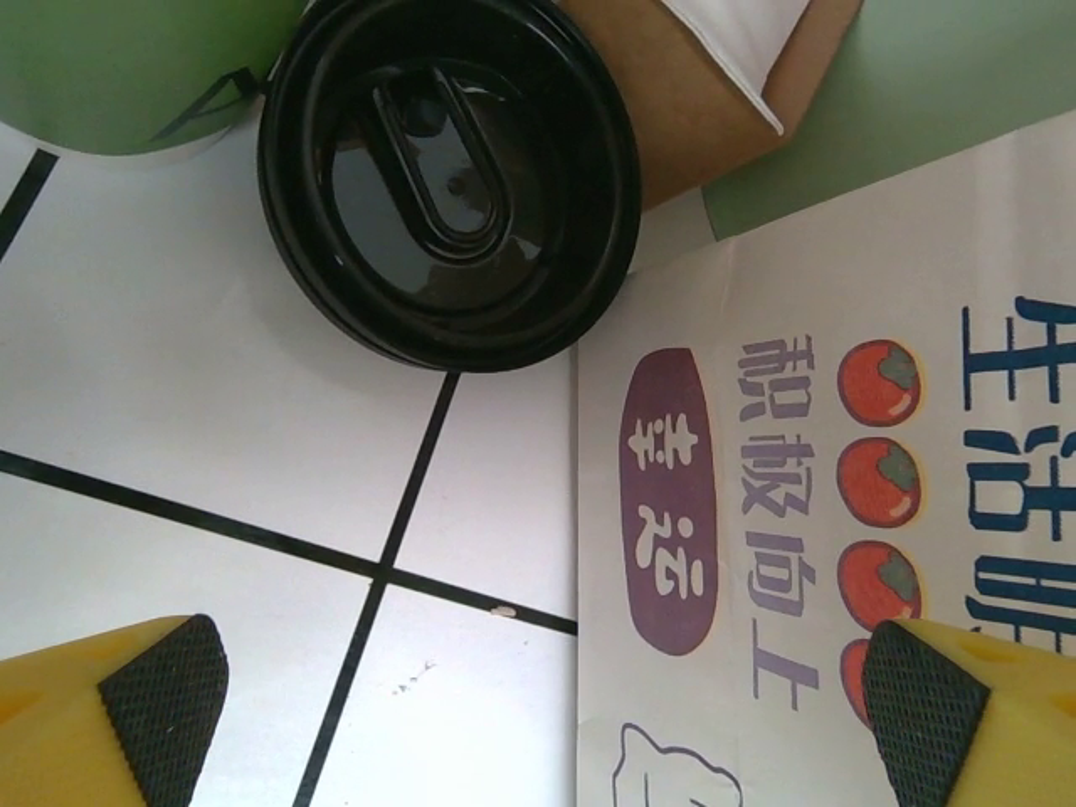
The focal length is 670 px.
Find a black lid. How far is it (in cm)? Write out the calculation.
Location: (449, 160)
Endpoints: (263, 185), (638, 185)
Size in pixels = 638 − 263 = 375 px
True size ≈ 8.9 cm
Distance = focal length × true size ÷ size in pixels = 670 × 8.9 ÷ 375 = 15.9 cm
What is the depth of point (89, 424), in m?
0.137
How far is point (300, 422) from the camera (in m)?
0.158
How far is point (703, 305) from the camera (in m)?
0.153
